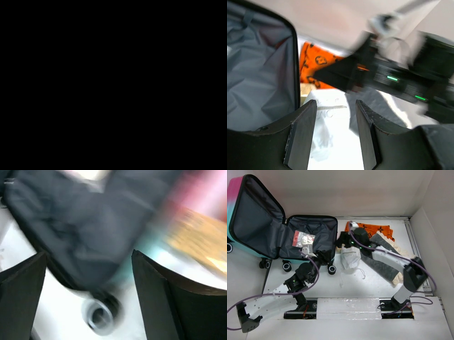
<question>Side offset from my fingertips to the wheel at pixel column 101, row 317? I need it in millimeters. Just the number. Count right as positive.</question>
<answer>+16</answer>
